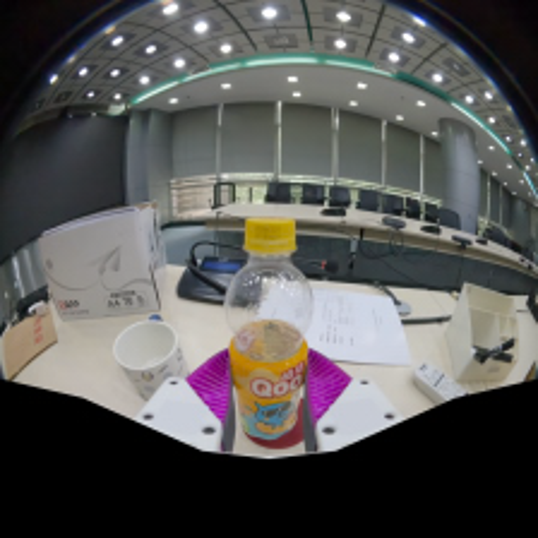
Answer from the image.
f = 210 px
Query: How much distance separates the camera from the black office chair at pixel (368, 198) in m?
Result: 4.064 meters
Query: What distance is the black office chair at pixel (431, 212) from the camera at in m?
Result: 4.499 meters
